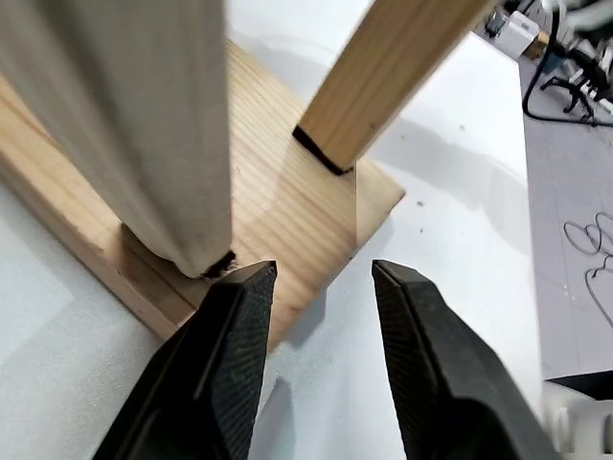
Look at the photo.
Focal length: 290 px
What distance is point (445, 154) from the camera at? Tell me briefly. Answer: About 270 mm from the camera.
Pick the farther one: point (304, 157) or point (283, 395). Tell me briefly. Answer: It's point (304, 157).
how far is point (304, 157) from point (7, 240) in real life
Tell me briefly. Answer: It's about 136 mm.
